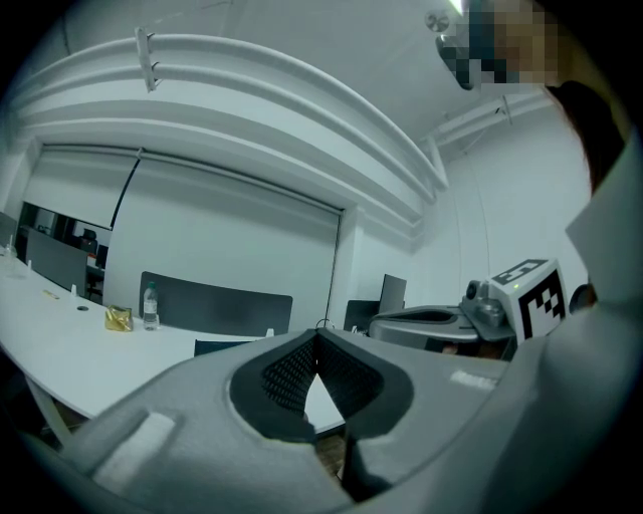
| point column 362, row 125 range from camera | 50.8 in |
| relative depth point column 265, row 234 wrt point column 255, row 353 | 39.6 in |
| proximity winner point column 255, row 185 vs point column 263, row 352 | Point column 263, row 352 |
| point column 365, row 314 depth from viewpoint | 44.8 in |
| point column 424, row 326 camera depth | 4.5 in |
